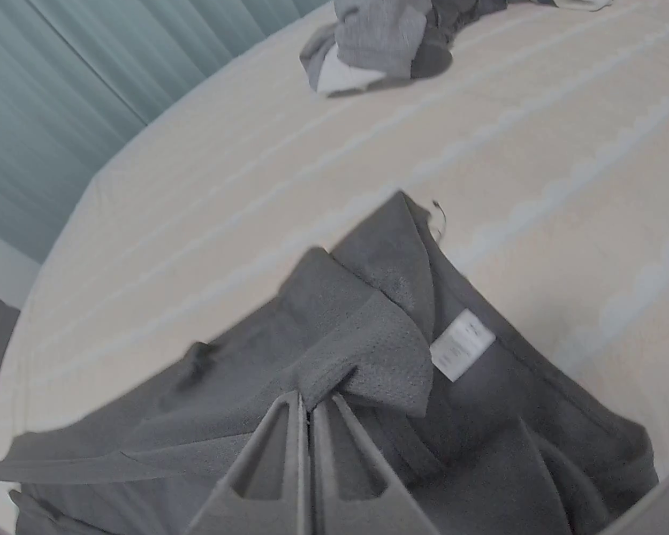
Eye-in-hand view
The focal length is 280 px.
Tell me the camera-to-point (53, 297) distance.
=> 43.4 cm
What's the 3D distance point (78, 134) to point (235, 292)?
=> 174.1 cm
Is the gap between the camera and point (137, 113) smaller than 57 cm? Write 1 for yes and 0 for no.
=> 0
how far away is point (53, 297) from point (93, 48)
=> 128.5 cm
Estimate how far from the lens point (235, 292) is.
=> 21.0 cm
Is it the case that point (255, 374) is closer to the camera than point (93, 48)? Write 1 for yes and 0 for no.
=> 1
